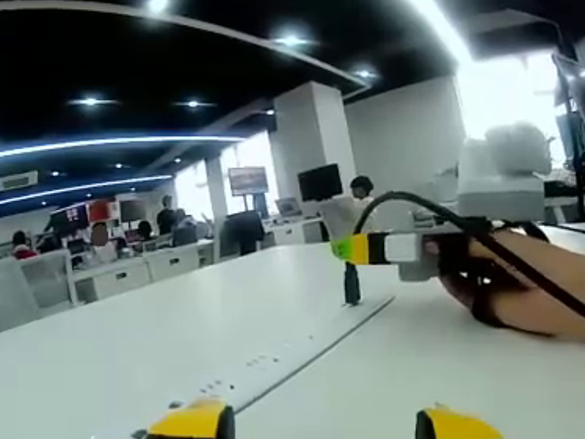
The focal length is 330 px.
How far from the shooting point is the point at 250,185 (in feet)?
13.86

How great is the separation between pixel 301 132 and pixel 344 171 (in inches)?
31.13

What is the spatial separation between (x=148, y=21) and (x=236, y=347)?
3424 millimetres

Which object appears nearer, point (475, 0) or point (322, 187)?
point (475, 0)

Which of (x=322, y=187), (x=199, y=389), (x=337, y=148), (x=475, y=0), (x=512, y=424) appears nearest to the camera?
(x=512, y=424)

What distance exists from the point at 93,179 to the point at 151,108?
2.15 meters

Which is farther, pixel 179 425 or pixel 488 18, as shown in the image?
pixel 488 18

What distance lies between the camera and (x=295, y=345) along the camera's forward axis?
0.843 ft

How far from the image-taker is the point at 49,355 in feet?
1.01

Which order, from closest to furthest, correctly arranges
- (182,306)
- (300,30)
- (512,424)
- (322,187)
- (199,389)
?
(512,424), (199,389), (182,306), (300,30), (322,187)

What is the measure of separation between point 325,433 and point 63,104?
4762 mm

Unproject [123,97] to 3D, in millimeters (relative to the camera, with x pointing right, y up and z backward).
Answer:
(-2326, 1698, -3899)

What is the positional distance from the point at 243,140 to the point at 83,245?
3504mm

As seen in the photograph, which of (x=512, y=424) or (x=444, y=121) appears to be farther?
(x=444, y=121)

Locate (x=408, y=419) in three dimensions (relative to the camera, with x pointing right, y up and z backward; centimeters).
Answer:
(5.6, -9.7, -13.3)

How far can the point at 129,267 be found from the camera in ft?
6.36

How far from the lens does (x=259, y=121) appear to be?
6166 millimetres

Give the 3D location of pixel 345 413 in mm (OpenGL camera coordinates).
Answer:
(27, -102, -152)

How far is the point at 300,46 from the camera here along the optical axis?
11.919 ft

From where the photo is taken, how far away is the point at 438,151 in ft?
15.17

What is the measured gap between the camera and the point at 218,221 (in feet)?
7.70

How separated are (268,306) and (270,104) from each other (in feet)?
17.21

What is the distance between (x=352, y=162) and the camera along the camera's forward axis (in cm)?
468.1
